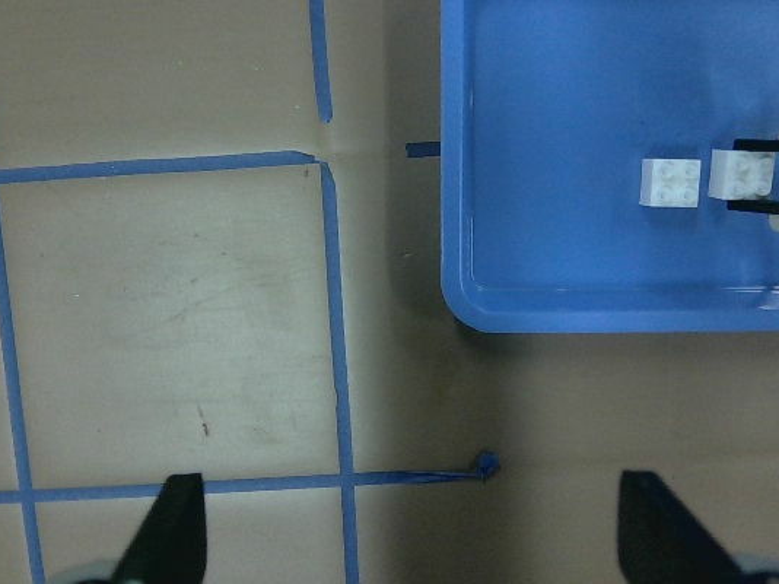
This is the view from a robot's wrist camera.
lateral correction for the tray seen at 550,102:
right
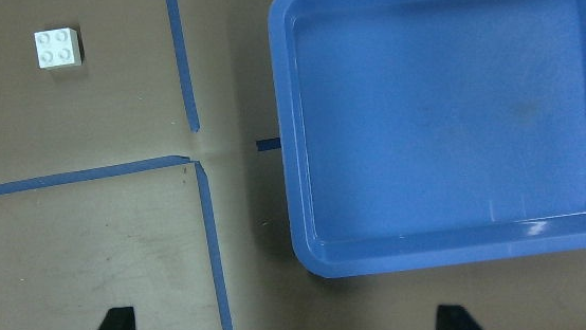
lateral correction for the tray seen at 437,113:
right
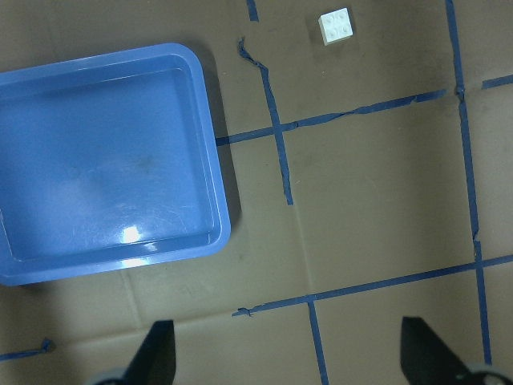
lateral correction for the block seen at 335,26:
right
